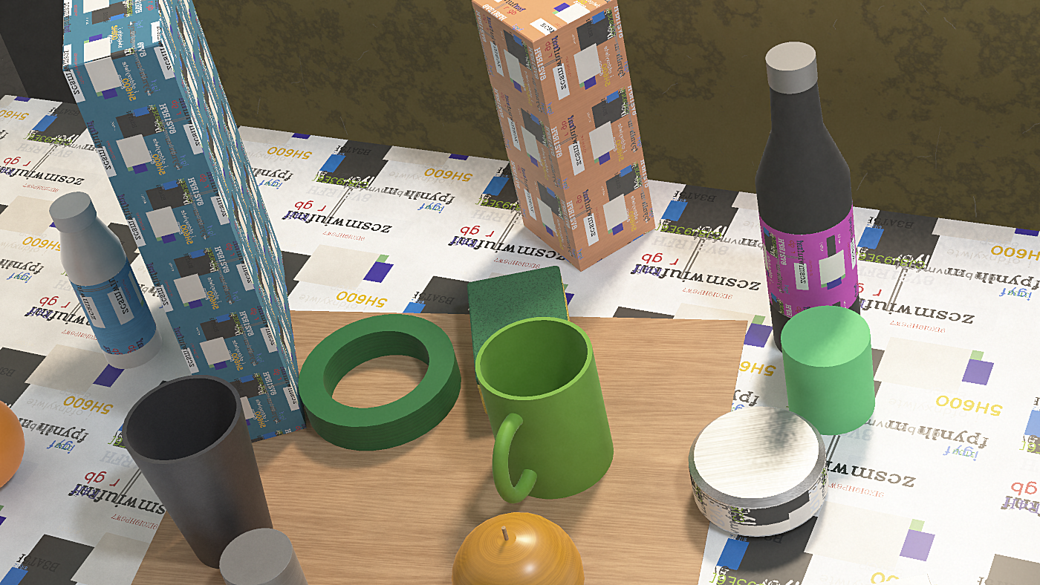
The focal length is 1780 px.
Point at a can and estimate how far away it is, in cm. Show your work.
Pixel: (758, 471)
Endpoints: (691, 478), (826, 464)
Span in the image = sqrt((826 - 691)**2 + (478 - 464)**2) = 136 px
True span ~ 8.3 cm
Distance from the camera = focal length * true span / span in the image = 1780 * 8.3 / 136 = 108.6 cm
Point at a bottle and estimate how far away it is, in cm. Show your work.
Pixel: (804, 197)
Endpoints: (757, 200), (850, 189)
Span in the image = sqrt((850 - 757)**2 + (200 - 189)**2) = 94 px
True span ~ 5.9 cm
Distance from the camera = focal length * true span / span in the image = 1780 * 5.9 / 94 = 111.7 cm
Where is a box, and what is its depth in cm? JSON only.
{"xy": [188, 195], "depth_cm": 109.7}
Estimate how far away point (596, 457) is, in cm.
114.1
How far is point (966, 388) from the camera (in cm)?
115.6
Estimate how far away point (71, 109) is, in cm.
160.7
